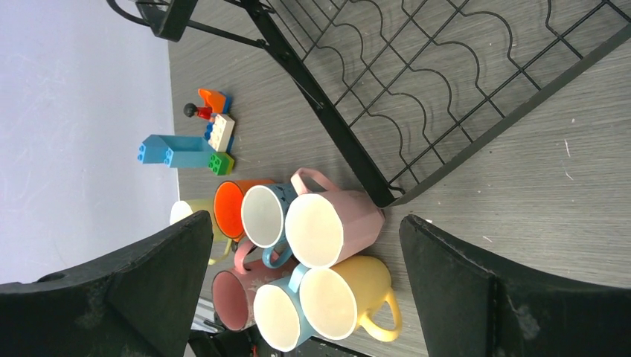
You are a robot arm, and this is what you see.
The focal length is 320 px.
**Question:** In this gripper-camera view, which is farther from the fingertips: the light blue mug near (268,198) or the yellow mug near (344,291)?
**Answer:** the light blue mug

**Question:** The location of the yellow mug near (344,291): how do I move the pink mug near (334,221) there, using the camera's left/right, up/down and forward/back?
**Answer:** right: 1.2 centimeters, down: 7.7 centimeters, forward: 0.9 centimeters

